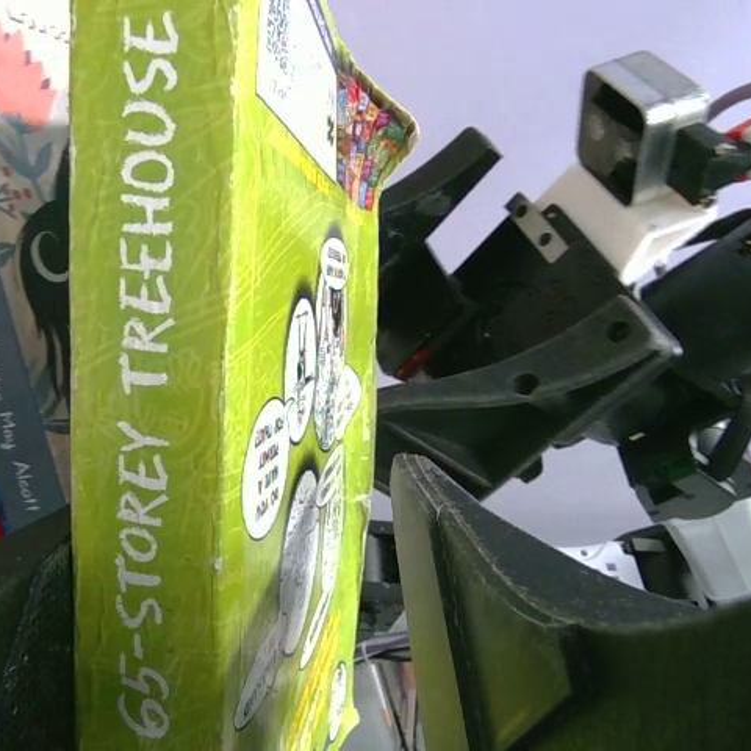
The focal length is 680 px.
**Question:** Determine whether the lime green Treehouse book is within 4.5 centimetres of the end-effector fingertips.
**Answer:** no

